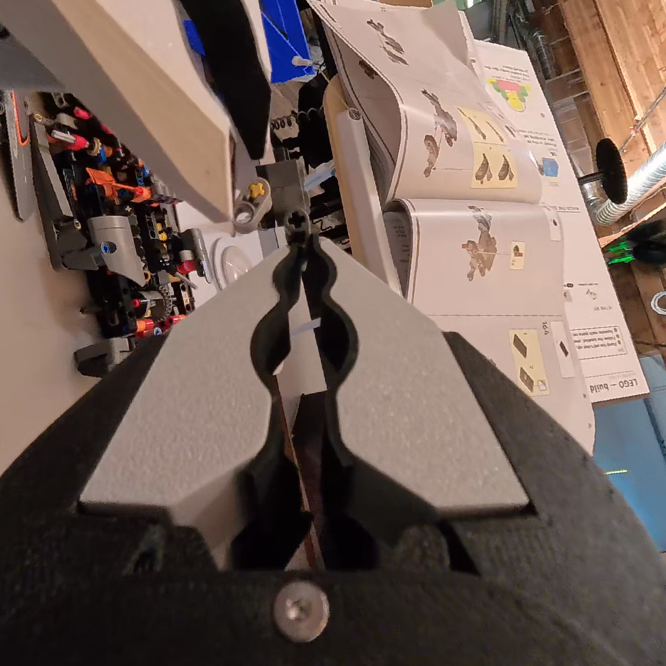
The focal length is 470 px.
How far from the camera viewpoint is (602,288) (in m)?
0.518

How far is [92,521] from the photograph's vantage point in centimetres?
6.3

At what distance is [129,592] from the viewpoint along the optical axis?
5.3cm

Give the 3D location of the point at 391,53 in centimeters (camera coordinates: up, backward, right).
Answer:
(27.7, -43.2, 5.6)

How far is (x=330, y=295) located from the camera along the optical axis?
10.5 cm

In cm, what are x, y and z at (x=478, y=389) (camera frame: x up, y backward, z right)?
(-0.9, -8.5, 2.5)

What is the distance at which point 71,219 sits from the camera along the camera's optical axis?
282 mm

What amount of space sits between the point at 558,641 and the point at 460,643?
0.010m

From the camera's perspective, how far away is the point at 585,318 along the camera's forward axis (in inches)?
19.80

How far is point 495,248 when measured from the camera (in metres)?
0.420

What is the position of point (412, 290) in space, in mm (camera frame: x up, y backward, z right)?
(39, -381, 63)

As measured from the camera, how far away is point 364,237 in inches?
15.52

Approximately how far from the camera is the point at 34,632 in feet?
0.162

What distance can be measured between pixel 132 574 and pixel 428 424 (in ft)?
0.154
